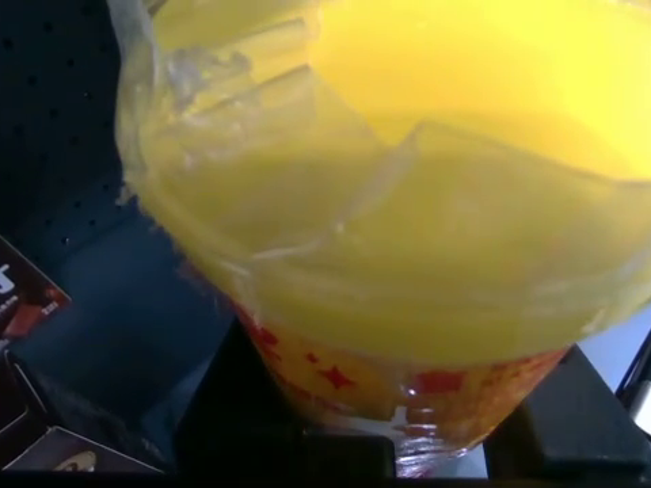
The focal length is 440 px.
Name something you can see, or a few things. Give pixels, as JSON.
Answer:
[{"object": "yellow lid", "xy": [459, 161]}]

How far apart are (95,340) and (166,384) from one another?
0.215ft

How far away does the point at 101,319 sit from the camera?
0.343 meters

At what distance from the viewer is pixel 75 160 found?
1.088 feet

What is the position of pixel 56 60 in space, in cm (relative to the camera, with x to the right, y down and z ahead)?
(-17.0, -11.7, 28.9)

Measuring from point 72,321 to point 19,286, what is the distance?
1.95 inches

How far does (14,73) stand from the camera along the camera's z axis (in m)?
0.276

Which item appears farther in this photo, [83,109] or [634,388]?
[634,388]

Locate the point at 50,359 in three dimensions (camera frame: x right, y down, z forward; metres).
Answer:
(-0.197, 0.084, 0.325)

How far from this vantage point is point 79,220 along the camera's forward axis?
1.173 ft

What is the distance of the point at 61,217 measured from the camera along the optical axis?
1.135 ft

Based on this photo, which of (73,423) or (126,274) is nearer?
(73,423)

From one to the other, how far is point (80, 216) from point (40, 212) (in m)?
0.031

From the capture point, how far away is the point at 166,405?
0.308m

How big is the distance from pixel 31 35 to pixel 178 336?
216 millimetres

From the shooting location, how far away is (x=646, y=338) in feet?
1.521

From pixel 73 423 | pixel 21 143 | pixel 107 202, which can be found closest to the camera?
pixel 73 423

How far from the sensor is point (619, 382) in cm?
44.4
